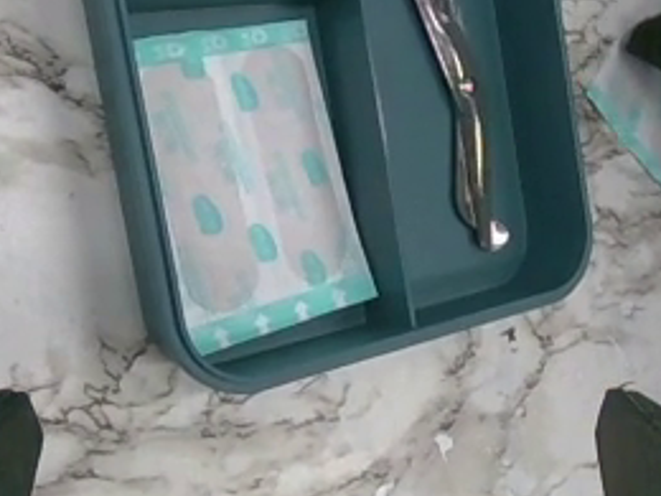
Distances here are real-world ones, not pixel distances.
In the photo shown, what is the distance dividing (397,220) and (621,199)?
0.358 ft

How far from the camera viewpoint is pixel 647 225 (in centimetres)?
39.3

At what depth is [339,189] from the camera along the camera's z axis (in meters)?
0.314

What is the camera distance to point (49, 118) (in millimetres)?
269

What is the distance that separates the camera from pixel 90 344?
0.273m

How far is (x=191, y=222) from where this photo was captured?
0.284 m

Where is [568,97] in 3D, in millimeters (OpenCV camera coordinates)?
(79, -50, 332)

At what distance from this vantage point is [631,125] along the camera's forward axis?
1.279 feet

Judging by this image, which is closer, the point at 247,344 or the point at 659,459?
the point at 659,459

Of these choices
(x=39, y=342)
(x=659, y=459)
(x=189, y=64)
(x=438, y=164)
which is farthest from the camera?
(x=438, y=164)

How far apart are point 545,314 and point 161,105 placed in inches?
6.41

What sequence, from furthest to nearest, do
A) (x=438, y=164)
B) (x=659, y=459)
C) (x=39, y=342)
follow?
(x=438, y=164), (x=39, y=342), (x=659, y=459)

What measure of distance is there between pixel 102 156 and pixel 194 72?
0.036m

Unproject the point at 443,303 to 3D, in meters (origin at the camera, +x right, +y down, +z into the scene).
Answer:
(0.038, 0.019, 0.333)

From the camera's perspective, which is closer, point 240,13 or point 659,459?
point 659,459

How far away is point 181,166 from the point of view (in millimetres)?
284

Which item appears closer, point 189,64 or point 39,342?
point 39,342

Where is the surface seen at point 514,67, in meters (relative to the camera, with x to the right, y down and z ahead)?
(0.064, -0.063, 0.348)

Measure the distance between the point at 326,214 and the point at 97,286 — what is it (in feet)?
0.247

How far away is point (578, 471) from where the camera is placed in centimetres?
37.0

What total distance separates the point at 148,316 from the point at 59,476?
0.049 meters

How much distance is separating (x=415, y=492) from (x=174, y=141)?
0.463 ft

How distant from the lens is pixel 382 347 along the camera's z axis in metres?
0.290
